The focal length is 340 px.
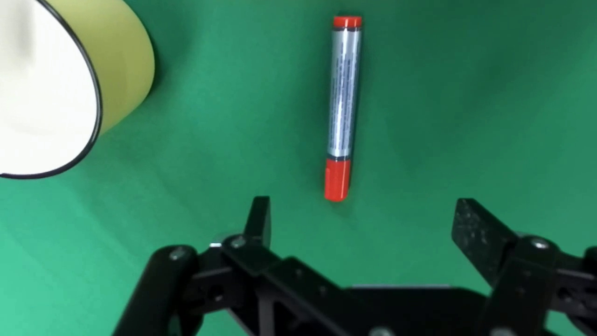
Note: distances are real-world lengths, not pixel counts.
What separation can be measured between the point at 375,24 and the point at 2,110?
0.721 ft

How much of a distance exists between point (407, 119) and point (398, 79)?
3.2cm

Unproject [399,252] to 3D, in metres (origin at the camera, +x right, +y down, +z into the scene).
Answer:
(0.091, 0.076, 0.315)

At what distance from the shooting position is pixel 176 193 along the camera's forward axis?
0.280 metres

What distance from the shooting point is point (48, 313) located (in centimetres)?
34.8

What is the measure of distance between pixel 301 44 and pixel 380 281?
0.762ft

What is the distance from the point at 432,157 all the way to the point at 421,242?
0.086 m

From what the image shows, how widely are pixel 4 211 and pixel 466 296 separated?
351 mm

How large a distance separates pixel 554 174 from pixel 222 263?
28.4cm

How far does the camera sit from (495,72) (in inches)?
9.30

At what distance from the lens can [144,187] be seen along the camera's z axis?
277mm

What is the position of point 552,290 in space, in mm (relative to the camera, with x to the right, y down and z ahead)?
(64, 31, 87)

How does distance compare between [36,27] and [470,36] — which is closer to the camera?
[36,27]

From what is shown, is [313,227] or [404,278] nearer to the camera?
[313,227]

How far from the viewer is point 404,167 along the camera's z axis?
272mm

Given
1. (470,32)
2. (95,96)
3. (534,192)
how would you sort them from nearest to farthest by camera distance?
(95,96) < (470,32) < (534,192)

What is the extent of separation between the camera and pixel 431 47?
0.228 m

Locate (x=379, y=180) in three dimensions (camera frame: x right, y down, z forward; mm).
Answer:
(64, 9, 277)

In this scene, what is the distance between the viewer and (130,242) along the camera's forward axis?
0.304 meters

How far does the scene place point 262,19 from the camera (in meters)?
0.219

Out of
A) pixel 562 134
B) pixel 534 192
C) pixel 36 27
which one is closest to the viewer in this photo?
pixel 36 27

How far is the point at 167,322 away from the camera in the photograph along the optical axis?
8.1cm

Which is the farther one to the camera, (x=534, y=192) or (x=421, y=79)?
(x=534, y=192)
